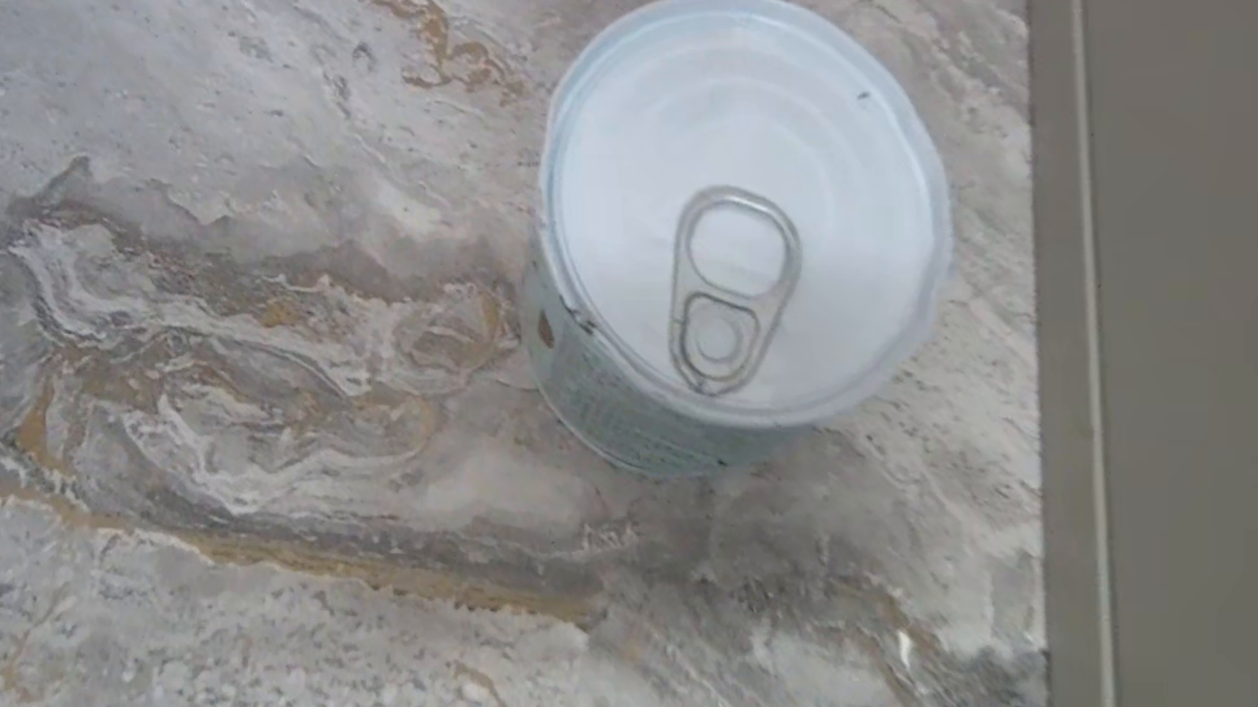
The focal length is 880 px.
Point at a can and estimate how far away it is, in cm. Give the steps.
Location: (738, 262)
Endpoints: (539, 208), (948, 273)
Span in the image = √((948 − 539)² + (273 − 208)²) = 414 px
True span ≈ 7.3 cm
Depth = focal length × true span / span in the image = 880 × 7.3 / 414 = 15.5 cm
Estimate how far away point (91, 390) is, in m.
0.180
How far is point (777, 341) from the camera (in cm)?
14.9
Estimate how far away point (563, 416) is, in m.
0.194
